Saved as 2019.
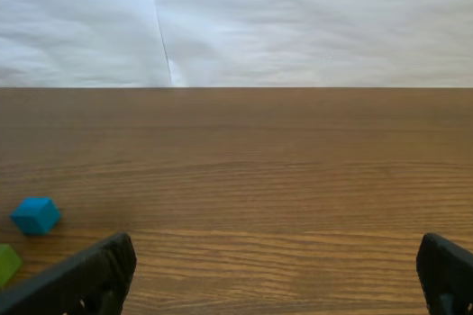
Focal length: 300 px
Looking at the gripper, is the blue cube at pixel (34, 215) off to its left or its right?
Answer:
Confirmed: left.
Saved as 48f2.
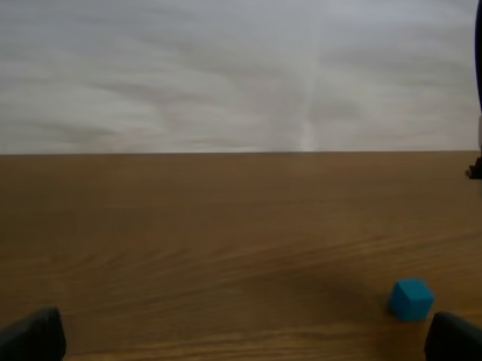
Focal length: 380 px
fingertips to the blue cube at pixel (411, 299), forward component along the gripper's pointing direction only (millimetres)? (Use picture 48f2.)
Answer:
196 mm from the fingertips.
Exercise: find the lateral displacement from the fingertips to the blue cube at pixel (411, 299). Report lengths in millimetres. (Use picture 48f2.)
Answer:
I'd say 140 mm right.
